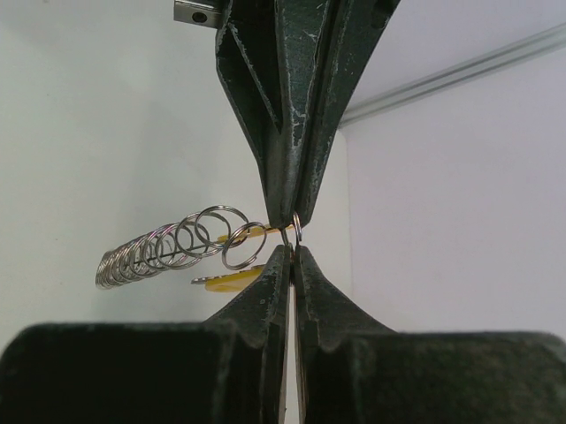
Q1. Give the depth of the spot at pixel (549, 214) relative to the camera.
A1. roughly 614 mm

Q2. Could you estimate how far the spot at pixel (484, 309) is from the camera?
A2. roughly 623 mm

Q3. Let me know the depth of the spot at pixel (117, 130).
A3. roughly 403 mm

Q4. how far is it the spot at pixel (62, 215) to the spot at pixel (549, 214)
A4. roughly 695 mm

Q5. Which is nearer to the camera, would you say: the spot at pixel (62, 215) or the spot at pixel (403, 363)?
A5. the spot at pixel (403, 363)

Q6. Say the depth of the spot at pixel (509, 148).
A6. roughly 690 mm

